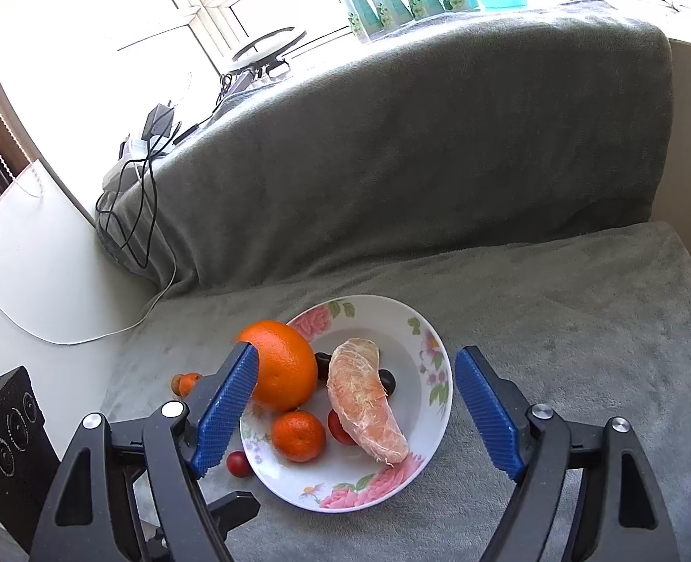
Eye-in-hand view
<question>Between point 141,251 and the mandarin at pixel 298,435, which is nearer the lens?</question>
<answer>The mandarin at pixel 298,435</answer>
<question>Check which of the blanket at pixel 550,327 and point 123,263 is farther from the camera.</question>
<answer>Point 123,263</answer>
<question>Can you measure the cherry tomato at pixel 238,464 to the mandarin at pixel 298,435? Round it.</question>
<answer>8 cm</answer>
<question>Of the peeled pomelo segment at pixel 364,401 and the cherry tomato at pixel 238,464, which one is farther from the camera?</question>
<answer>The cherry tomato</answer>
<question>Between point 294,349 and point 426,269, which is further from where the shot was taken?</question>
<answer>Point 426,269</answer>
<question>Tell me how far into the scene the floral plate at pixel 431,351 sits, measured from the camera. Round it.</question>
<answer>21 cm</answer>
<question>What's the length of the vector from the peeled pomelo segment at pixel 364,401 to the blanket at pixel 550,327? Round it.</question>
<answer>15 cm</answer>
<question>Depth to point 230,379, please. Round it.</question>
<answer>9 cm</answer>
